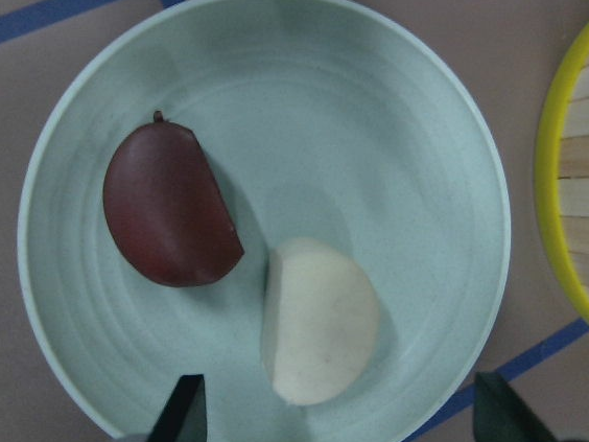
camera to the spot at pixel (416, 325) distance pls
In cm, please.
=> ~22.6 centimeters
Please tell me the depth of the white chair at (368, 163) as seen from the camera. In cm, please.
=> I can't tell, because I don't see any white chair.
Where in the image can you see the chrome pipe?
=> I can't tell, because I don't see any chrome pipe.
Depth check: which is nearer the camera, the brown bun or the spot at pixel (455, 179)?
=> the brown bun
Do you have the cream bun in sight? Reply YES or NO.
=> YES
